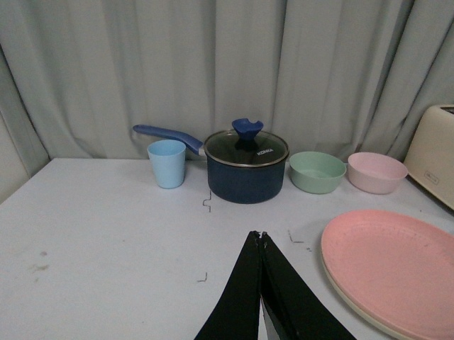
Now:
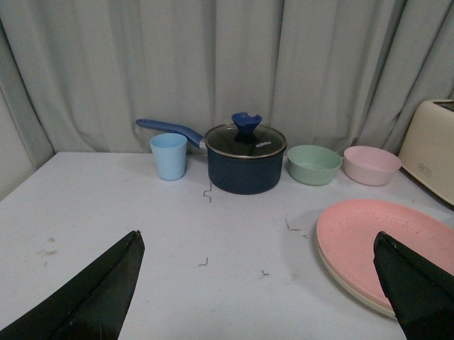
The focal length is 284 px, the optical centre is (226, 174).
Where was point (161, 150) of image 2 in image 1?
[159, 158]
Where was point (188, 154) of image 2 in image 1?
[187, 161]
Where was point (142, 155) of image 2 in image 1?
[140, 161]
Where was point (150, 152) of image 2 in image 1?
[148, 159]
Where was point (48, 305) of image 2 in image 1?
on the gripper
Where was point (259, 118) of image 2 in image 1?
[261, 125]
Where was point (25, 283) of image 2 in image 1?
[13, 302]
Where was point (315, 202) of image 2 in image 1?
[318, 211]
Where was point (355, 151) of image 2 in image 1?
[359, 157]
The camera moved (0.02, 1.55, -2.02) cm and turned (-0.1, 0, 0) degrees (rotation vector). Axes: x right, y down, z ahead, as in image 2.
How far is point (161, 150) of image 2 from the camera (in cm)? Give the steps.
Same point in image 1: (159, 158)
Lens distortion: small
Corrected for the turn = (159, 158) rotated by (0.1, 0, 0) degrees = (159, 158)
Disparity in y = 158 - 150 = 8 px, too small to triangulate
Estimated depth: about 56.3 cm
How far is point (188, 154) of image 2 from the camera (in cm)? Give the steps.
Same point in image 1: (187, 161)
Lens distortion: small
Corrected for the turn = (187, 161) rotated by (0.1, 0, 0) degrees = (187, 161)
Disparity in y = 161 - 154 = 7 px, too small to triangulate
Estimated depth: about 73.0 cm
